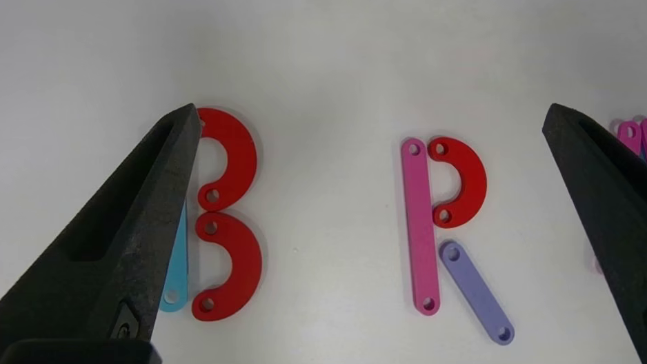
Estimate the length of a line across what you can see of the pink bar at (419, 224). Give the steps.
Physical size ≈ 13.2 cm
Edge pixels: (412, 138), (428, 315)
Size in the image = √((428 - 412)² + (315 - 138)²) = 178 px
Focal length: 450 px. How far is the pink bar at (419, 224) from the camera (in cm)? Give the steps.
Distance = focal length · physical size / size in the image = 450 · 13.2 / 178 = 33.4 cm
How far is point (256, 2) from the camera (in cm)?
33.9
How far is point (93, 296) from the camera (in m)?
0.069
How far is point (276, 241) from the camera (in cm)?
31.8
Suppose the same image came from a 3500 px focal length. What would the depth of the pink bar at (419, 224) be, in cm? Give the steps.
Distance = focal length · physical size / size in the image = 3500 · 13.2 / 178 = 259.6 cm
